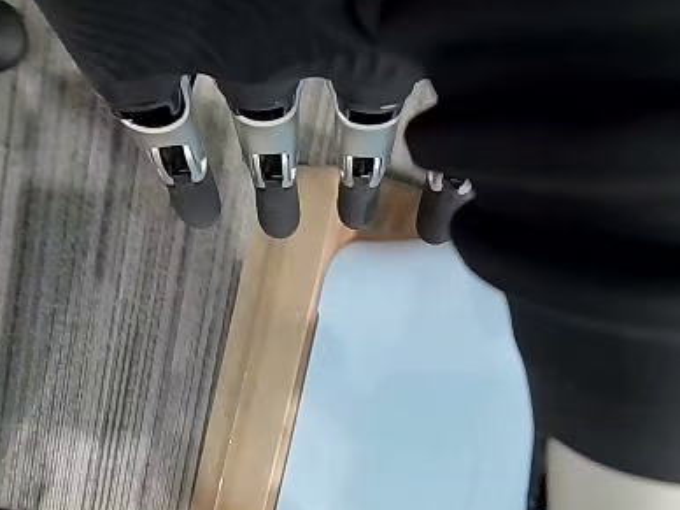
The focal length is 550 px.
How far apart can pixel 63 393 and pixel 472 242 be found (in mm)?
589

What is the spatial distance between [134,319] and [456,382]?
15.49 inches

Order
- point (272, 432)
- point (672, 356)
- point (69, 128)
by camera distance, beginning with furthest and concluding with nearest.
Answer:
1. point (69, 128)
2. point (272, 432)
3. point (672, 356)

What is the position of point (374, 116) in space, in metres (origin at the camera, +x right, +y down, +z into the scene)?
(0.008, -0.034, 0.145)

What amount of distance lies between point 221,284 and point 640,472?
0.59 m

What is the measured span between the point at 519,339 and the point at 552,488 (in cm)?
2.2

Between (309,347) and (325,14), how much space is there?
16.74 inches

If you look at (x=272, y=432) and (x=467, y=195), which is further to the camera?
(x=272, y=432)

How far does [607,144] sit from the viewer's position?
0.172ft

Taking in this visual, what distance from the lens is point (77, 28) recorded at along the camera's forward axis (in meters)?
0.08

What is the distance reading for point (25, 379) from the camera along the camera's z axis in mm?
534

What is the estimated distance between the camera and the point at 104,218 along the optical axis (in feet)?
1.86

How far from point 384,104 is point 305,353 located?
37.0 centimetres

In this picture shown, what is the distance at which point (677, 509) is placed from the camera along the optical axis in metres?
0.06

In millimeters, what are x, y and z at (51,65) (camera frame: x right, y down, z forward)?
(-275, -178, 539)

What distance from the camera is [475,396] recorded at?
1.012 ft

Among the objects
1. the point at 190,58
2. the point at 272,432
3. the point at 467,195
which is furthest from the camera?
the point at 272,432

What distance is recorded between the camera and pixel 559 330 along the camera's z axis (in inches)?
2.46

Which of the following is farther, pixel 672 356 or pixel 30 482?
pixel 30 482

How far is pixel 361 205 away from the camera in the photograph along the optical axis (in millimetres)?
186

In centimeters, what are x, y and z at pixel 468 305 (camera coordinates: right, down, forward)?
(7.8, 3.2, 33.5)

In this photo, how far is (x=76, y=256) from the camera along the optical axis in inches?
21.79

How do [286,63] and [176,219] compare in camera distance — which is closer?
[286,63]
